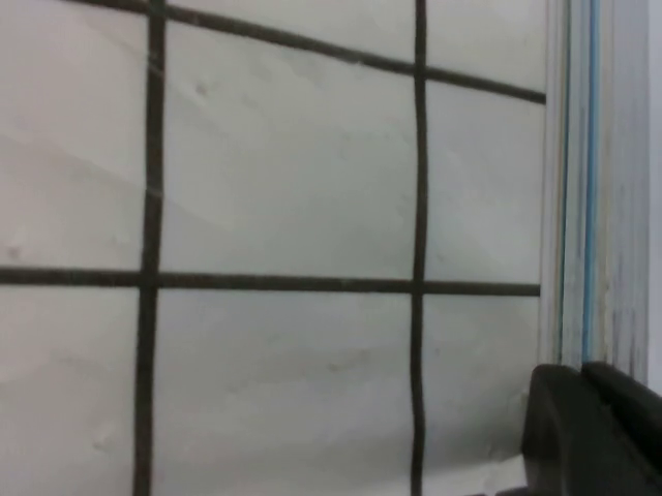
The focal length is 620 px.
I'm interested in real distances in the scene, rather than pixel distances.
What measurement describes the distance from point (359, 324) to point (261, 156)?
0.139ft

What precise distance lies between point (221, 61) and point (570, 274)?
100 millimetres

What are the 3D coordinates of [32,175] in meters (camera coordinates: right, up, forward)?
(-0.051, 0.014, 0.110)

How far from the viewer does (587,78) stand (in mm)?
164

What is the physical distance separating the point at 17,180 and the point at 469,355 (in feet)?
0.338

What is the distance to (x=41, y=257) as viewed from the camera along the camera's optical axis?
0.110 meters

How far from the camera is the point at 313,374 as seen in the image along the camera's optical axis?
0.434 feet

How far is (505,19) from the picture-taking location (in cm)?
15.5

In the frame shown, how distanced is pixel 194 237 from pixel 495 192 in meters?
0.075

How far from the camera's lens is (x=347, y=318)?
0.446 feet

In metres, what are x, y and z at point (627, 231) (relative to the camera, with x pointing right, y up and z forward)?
(0.080, 0.007, 0.167)

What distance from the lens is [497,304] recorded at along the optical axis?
15.2 centimetres

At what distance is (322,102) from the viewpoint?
0.441 ft

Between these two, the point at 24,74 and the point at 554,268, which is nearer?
the point at 24,74

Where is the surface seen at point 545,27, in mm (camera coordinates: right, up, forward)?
(55, 58, 160)

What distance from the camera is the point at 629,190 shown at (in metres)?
0.168

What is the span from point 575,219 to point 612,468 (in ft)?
0.313

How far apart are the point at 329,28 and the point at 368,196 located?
37mm

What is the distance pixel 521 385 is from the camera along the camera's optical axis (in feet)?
0.508

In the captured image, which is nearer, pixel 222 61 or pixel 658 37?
pixel 222 61
